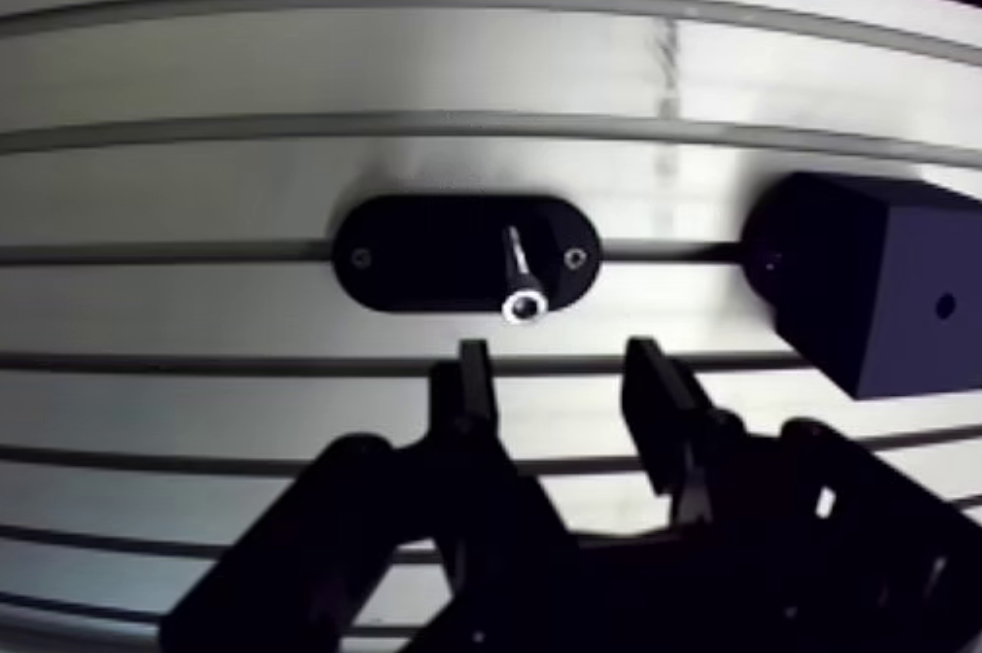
What is the depth value of the black oval holder?
A. 51 cm B. 16 cm C. 92 cm D. 28 cm
D
What is the depth value of the small shiny bolt?
A. 12 cm B. 25 cm
B
What is the depth value of the dark blue block?
A. 23 cm B. 32 cm C. 46 cm
A
What is the depth value of the slotted metal table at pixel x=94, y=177?
A. 80 cm B. 47 cm C. 28 cm
C
